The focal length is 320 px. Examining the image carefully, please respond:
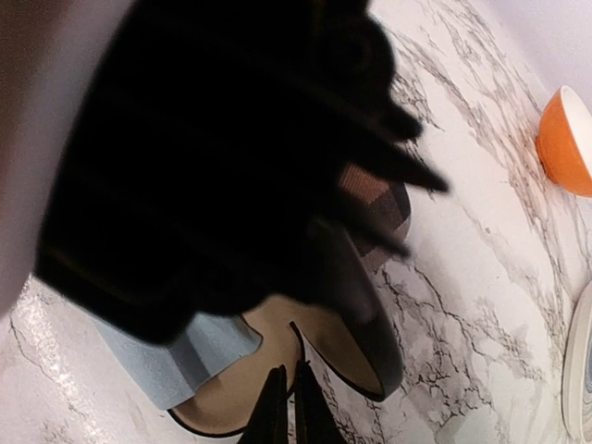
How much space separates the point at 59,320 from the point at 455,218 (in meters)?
0.22

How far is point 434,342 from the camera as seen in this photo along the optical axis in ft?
0.52

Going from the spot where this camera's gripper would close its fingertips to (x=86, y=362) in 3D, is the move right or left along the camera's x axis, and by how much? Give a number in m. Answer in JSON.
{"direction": "left", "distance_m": 0.086}

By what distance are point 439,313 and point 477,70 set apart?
23.2cm

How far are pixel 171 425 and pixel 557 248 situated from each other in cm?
33.1

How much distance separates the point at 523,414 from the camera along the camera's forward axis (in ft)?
0.56

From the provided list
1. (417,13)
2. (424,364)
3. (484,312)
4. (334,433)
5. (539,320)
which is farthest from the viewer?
(417,13)

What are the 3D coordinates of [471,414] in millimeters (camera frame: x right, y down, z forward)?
(118, 126, 157)

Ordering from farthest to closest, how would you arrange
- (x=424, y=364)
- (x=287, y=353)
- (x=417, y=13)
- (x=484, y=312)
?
(x=417, y=13), (x=484, y=312), (x=424, y=364), (x=287, y=353)

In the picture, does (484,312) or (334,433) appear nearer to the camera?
(334,433)

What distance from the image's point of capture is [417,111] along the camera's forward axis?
0.20 metres

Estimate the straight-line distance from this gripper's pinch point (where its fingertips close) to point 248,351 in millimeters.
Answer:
38

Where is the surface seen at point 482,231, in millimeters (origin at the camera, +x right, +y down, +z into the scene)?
(133, 8, 192)

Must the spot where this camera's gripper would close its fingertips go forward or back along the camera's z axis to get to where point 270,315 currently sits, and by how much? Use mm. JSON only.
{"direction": "forward", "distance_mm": 36}

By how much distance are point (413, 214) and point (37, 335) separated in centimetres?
20.1

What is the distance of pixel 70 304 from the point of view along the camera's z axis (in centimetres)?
11.0

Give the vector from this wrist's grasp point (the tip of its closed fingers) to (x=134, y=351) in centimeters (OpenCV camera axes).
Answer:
(-6.1, -0.1, 1.4)

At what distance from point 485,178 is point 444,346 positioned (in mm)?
127

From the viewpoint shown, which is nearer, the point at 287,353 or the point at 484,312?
the point at 287,353

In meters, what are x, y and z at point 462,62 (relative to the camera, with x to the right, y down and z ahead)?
(0.161, -0.145, 0.240)

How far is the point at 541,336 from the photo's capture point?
19.4cm

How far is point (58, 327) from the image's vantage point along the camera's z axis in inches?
4.17

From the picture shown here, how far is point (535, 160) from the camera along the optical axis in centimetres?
24.4

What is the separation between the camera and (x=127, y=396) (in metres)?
0.11

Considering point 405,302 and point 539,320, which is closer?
point 405,302

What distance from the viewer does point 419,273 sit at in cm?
16.7

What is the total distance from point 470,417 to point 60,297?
0.785ft
